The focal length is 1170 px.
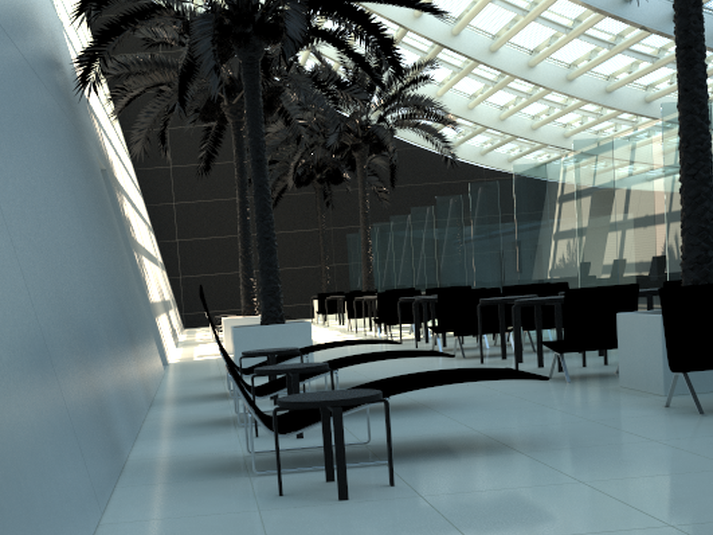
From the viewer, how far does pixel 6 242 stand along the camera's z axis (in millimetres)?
5616

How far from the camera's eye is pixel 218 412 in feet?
35.3

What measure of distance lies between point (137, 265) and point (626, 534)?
1525cm

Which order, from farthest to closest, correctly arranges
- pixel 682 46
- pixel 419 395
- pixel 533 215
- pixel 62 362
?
pixel 533 215
pixel 419 395
pixel 682 46
pixel 62 362

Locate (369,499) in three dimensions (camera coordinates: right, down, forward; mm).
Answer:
(72, 1169, 5849)

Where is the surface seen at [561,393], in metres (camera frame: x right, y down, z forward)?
(1.78, 1.10, 10.30)

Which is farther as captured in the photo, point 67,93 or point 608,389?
point 67,93

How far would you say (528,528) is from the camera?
16.2 feet

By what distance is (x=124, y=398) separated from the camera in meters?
9.17

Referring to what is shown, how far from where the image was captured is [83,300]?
334 inches

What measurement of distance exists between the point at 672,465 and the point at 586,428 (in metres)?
1.70

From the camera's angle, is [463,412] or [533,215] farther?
[533,215]

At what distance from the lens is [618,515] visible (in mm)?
5097

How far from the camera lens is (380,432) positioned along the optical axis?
8484 millimetres

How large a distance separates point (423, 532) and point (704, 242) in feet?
19.1

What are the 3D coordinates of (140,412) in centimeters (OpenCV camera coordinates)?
(-193, 129, 1032)

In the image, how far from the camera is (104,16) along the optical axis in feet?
129

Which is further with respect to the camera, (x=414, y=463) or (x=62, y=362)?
(x=414, y=463)

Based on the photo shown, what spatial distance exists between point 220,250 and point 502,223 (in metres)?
20.2

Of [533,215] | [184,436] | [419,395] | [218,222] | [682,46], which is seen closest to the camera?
[184,436]

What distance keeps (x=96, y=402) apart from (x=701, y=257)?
537 cm

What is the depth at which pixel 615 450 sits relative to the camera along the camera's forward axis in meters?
6.89

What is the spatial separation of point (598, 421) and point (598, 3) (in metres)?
15.2
